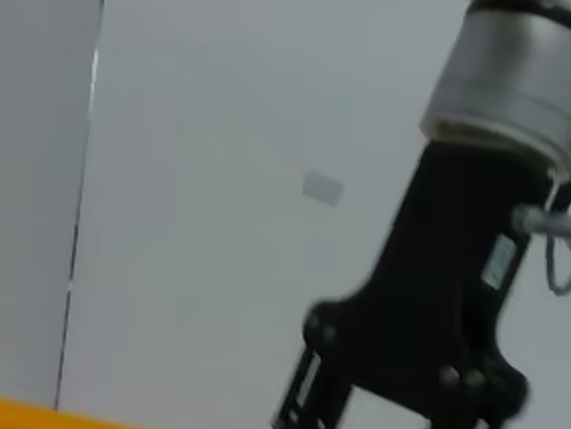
Operator: I need the actual distance from point (217, 93) to point (181, 21), not the on-screen one. (Unit: meters) Answer in a sentence.
Robot: The distance of point (217, 93) from point (181, 21) is about 0.063 m.
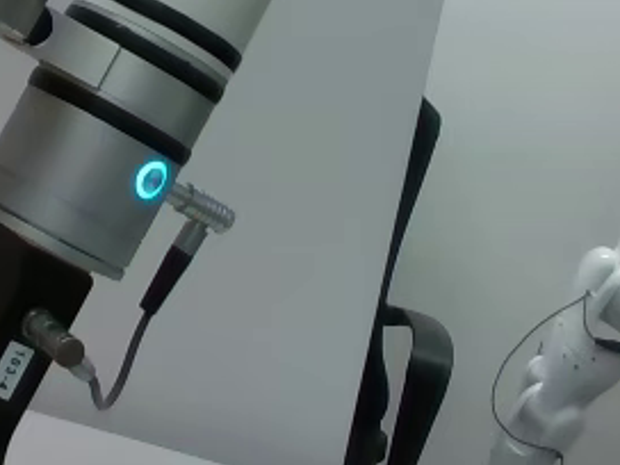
Operator: I need the actual distance from point (541, 83) to point (169, 441), not the on-screen one. (Unit: meters) Answer in a sentence.
Robot: The distance of point (541, 83) from point (169, 441) is about 1.675 m.
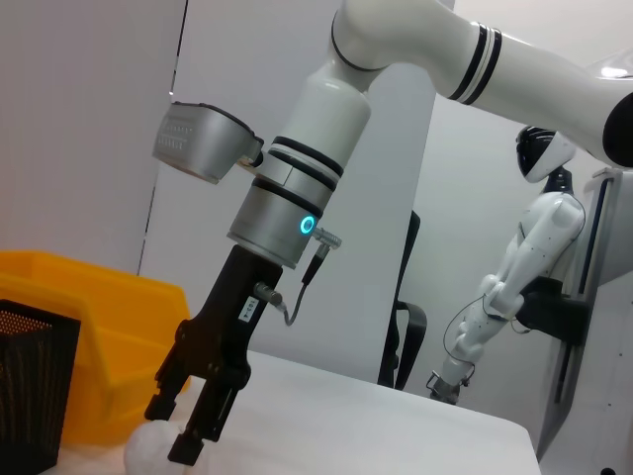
Operator: I need the actual distance from point (31, 140) to point (590, 346), not the on-screen one. (Unit: meters) Answer in a sentence.
Robot: The distance of point (31, 140) from point (590, 346) is about 1.737 m.
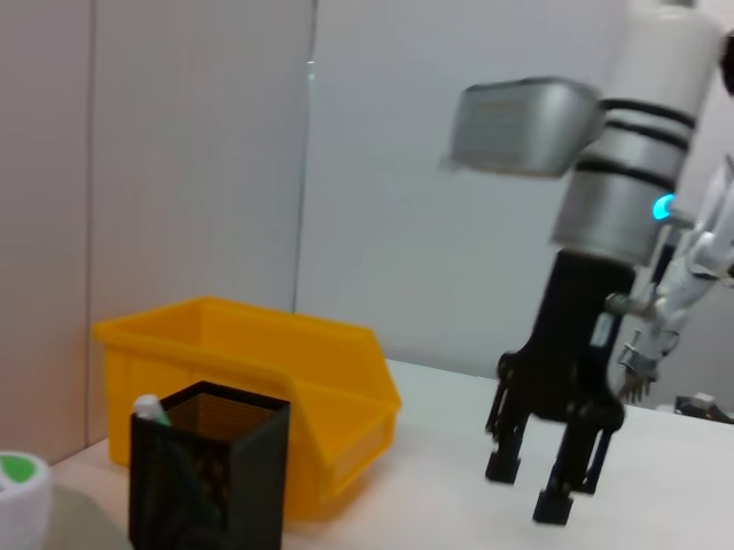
Operator: I need the actual distance from point (584, 316) to the pen holder at (208, 474), not the on-screen one. (Unit: meters) Answer in a sentence.
Robot: The distance of point (584, 316) from the pen holder at (208, 474) is about 0.226 m.
